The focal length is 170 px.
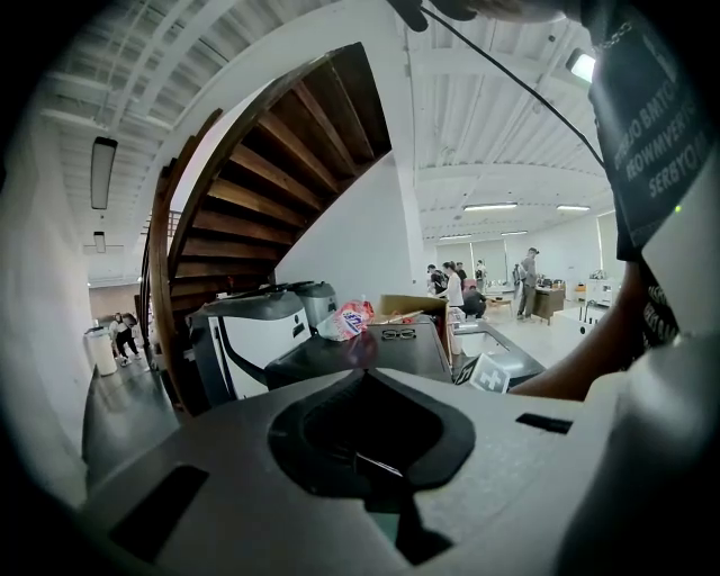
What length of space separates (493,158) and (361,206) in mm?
1986

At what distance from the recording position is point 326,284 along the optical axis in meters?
1.621

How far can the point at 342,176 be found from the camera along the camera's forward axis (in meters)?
1.657

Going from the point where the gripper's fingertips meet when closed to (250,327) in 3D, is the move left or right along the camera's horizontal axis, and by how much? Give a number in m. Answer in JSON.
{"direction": "left", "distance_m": 0.537}

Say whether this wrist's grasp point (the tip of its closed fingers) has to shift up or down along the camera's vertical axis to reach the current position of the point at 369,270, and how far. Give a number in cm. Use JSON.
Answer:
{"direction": "up", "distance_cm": 23.9}

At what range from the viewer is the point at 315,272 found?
1989 mm

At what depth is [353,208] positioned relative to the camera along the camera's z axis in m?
1.799

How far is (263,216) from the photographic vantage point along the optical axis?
1383 mm

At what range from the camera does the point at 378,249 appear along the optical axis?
71.69 inches

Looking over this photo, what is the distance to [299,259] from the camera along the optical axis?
201.3 centimetres

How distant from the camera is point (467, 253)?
15.115 feet

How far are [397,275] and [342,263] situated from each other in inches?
24.77

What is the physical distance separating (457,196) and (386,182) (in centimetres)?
211.8

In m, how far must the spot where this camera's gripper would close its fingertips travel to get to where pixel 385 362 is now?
0.446

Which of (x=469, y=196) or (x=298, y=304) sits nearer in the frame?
(x=298, y=304)

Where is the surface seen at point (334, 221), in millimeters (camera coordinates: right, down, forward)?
(-315, -758, 1855)

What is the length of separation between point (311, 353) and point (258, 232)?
1424 mm

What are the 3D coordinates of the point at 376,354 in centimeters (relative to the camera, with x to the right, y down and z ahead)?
(5.0, 24.0, 57.7)

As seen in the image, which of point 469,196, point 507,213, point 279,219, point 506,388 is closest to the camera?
point 506,388

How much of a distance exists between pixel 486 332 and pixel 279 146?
7.252ft

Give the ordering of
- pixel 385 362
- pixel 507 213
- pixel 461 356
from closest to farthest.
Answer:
pixel 385 362, pixel 461 356, pixel 507 213

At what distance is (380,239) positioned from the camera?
180.3 cm

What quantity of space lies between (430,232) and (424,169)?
241.9 centimetres

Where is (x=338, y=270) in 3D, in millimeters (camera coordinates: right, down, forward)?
(-277, -192, 1926)

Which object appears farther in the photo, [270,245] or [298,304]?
[270,245]

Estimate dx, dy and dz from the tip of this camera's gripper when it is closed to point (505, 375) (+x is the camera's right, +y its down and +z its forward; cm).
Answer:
(21.6, 8.4, 9.1)
